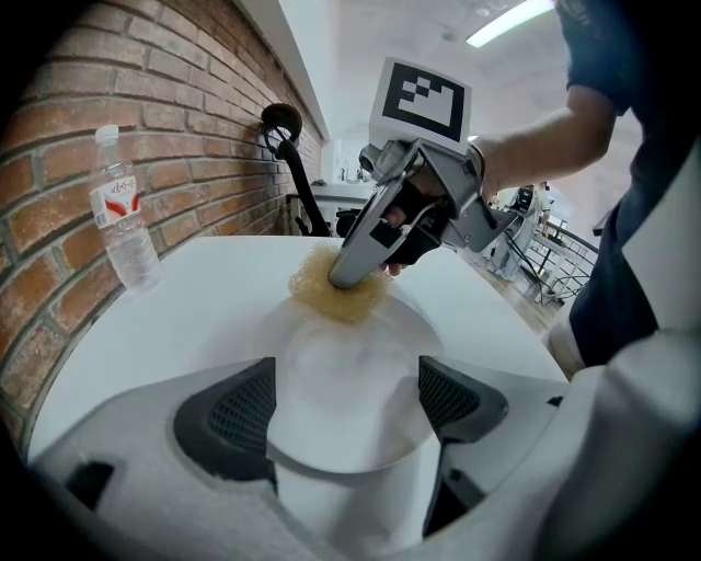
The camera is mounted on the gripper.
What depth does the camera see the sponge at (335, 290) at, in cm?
15.6
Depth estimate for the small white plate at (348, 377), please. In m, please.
0.108
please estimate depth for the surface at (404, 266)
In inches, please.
7.4
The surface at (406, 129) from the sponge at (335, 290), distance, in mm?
146
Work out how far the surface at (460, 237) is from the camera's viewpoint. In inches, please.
5.2
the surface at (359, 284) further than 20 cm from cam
no
